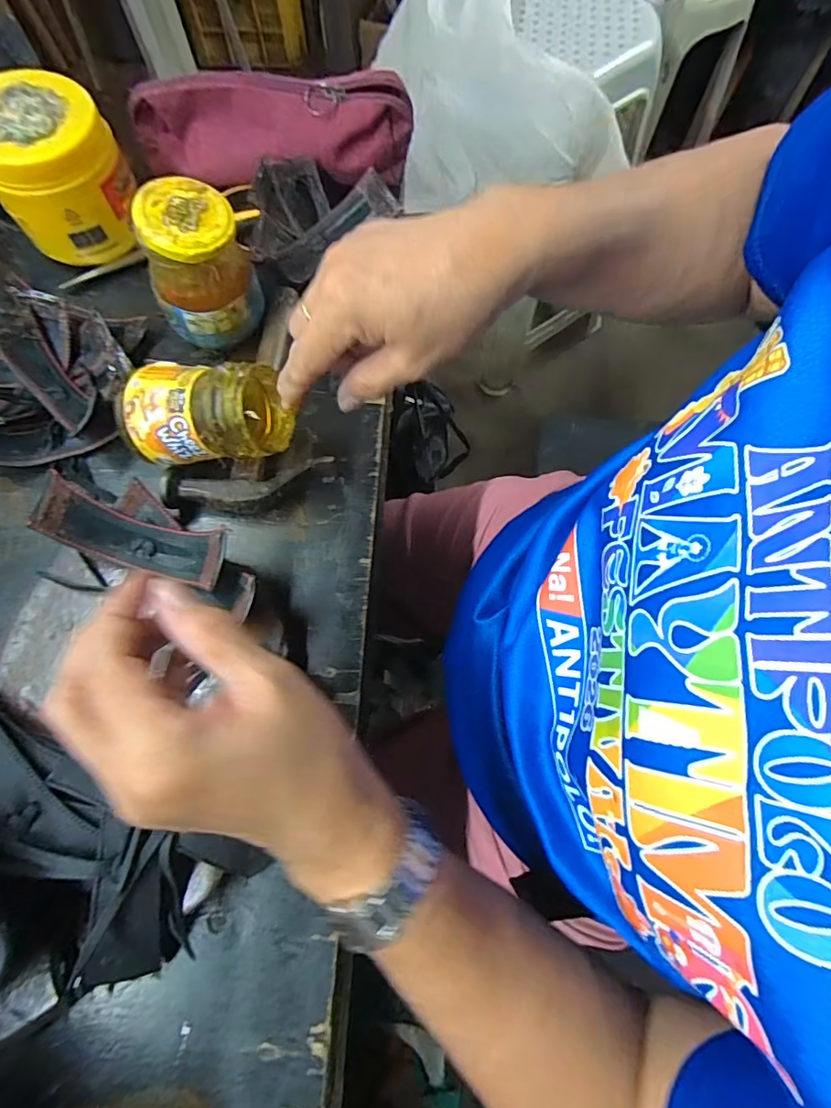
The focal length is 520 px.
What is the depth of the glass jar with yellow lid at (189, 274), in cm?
35.8
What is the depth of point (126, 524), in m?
0.301
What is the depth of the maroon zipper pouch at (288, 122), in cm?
43.4
